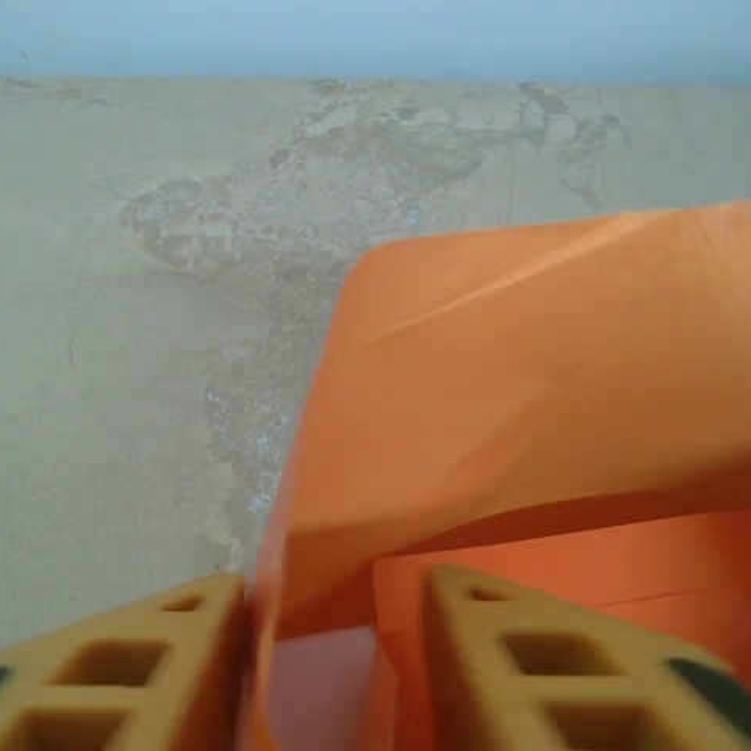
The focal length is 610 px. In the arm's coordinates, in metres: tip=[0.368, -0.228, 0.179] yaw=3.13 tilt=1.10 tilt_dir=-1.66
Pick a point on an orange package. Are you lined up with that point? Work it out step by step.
Orange package: pixel (607, 371)
Where the gripper would land if it went straight down: (330, 593)
Error right in the image: about 0.038 m
Error up in the image: about 0.025 m
Image right, in the arm's axes = (cos(yaw), sin(yaw)) = (cos(3.13), sin(3.13)) = (-1.000, 0.012)
Image up, in the arm's axes = (-sin(yaw), cos(yaw)) = (-0.012, -1.000)
Move = error right * image right + error up * image up = 0.038 * (-1.000, 0.012) + 0.025 * (-0.012, -1.000) = (-0.038, -0.025) m
Goal = tip + move = (0.368, -0.228) + (-0.038, -0.025) = (0.330, -0.253) m
Distance to move = sqrt((-0.038)^2 + (-0.025)^2) = 0.045 m
Lined up (within 0.02 m)? 0.045 >= 0.02, so no
